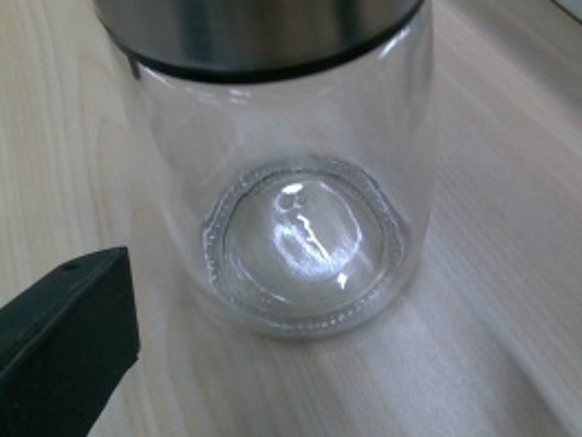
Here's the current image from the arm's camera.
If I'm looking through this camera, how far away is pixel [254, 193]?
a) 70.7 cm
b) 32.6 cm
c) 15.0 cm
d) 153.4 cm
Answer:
c
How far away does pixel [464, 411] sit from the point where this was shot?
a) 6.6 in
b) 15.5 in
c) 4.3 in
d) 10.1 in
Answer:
c
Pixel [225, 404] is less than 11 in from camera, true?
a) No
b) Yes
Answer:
b
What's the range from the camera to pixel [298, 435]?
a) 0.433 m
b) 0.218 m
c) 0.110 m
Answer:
c
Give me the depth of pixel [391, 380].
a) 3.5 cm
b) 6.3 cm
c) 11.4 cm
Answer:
c
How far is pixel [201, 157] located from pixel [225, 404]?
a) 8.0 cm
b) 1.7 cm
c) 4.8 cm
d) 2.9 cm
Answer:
a
